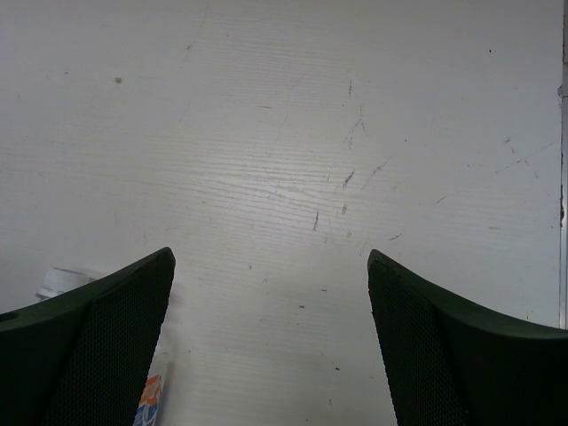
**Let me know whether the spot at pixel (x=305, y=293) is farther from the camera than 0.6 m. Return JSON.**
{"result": false}

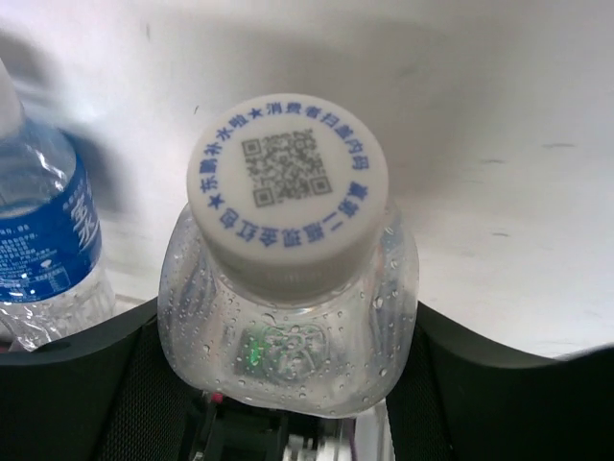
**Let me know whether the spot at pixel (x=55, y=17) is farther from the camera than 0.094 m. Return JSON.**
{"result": true}

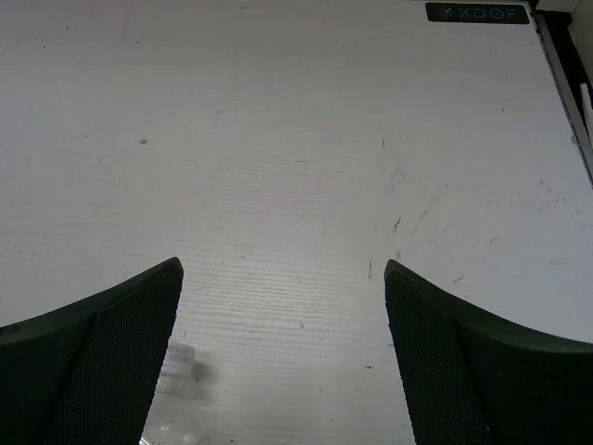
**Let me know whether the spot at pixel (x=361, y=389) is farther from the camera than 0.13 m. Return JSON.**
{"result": true}

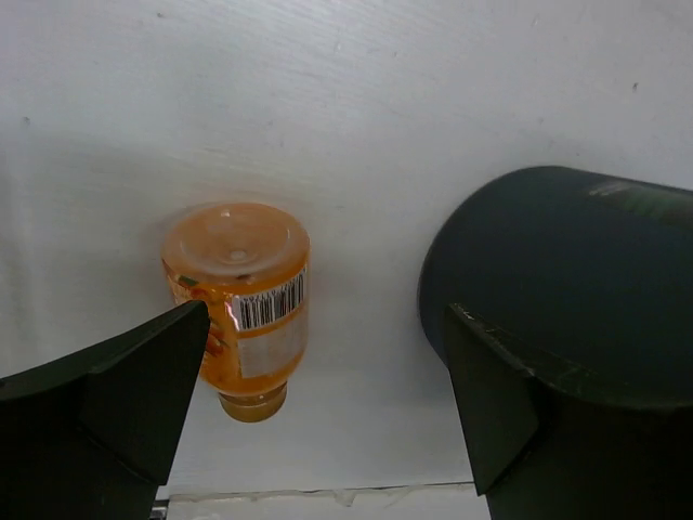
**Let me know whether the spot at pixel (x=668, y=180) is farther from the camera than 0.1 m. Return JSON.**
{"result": true}

